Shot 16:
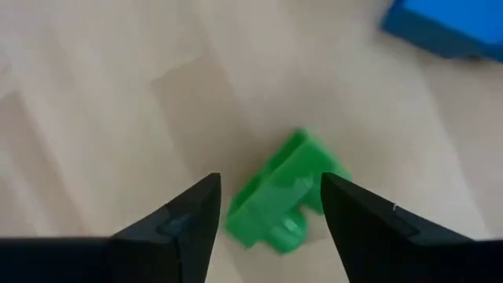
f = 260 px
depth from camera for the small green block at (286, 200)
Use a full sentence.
The range from the camera to the small green block at (286, 200) is 0.123 metres.
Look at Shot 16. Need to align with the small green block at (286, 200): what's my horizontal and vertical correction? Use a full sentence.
In the wrist camera view, aligning the jaws with the small green block at (286, 200) takes a move of 0.006 metres to the right and 0.014 metres down.
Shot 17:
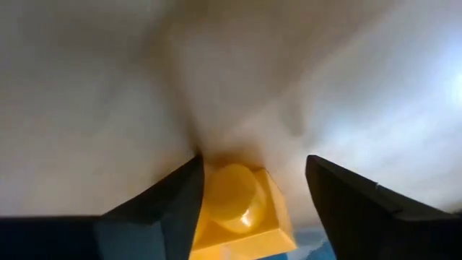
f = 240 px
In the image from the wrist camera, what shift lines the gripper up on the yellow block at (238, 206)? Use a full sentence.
Lining the jaws up with the yellow block at (238, 206) requires a translation of 0.007 metres to the left and 0.004 metres down.
